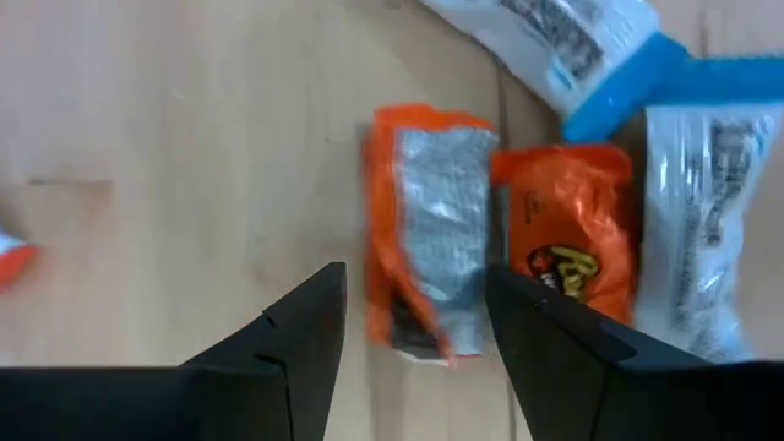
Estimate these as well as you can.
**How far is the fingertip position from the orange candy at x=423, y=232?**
1.5 cm

